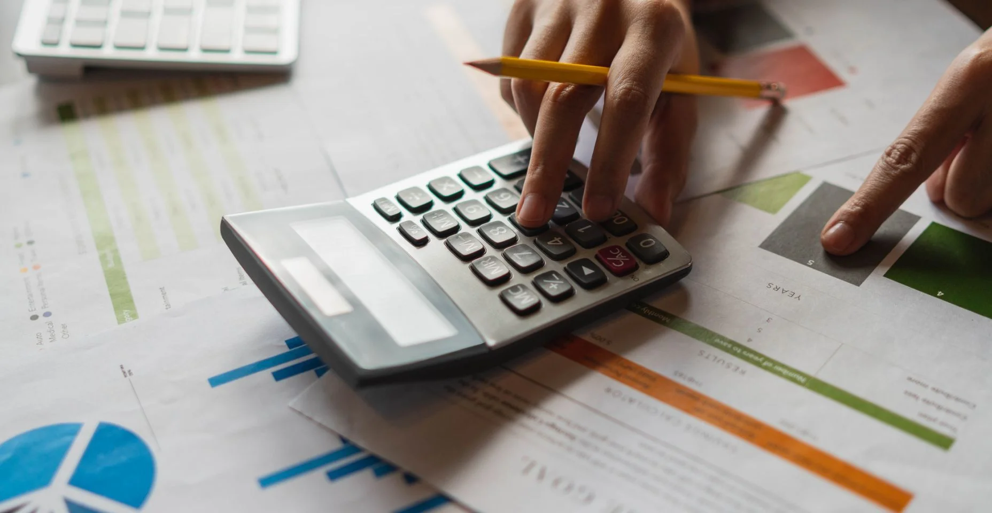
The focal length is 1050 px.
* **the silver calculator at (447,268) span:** 6.7 inches
